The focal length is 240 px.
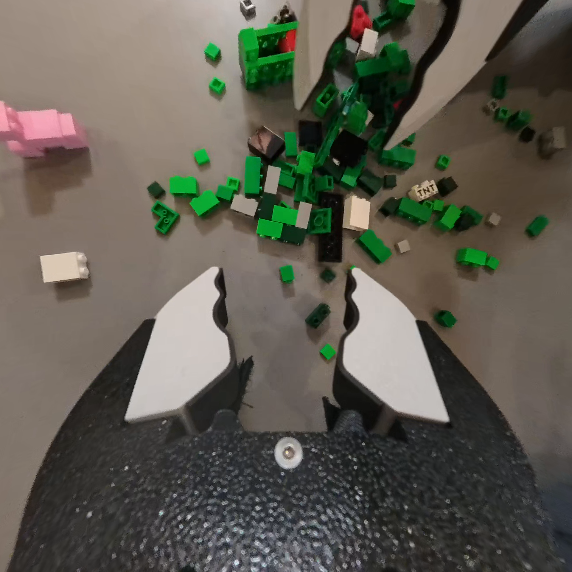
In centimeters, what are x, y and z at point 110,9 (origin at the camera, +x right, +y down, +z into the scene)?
(-11.4, -17.9, 15.5)

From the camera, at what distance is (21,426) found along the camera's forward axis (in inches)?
5.76

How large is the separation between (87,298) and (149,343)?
0.11 m

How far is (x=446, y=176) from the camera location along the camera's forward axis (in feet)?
0.59

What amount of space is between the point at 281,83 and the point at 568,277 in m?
0.27

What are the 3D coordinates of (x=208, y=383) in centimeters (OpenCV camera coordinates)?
(-2.2, 2.7, 6.7)

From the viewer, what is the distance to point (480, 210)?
18.3 cm

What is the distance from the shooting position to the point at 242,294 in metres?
0.16

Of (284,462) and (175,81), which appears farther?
(175,81)

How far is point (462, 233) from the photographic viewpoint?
181mm

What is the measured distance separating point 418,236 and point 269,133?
0.416 feet

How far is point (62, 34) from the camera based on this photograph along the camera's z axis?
15.2cm

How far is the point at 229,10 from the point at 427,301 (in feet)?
0.81

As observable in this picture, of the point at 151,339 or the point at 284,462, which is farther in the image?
the point at 151,339

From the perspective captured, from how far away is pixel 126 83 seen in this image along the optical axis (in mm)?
156

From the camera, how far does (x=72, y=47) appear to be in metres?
0.15

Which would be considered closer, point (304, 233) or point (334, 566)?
point (334, 566)
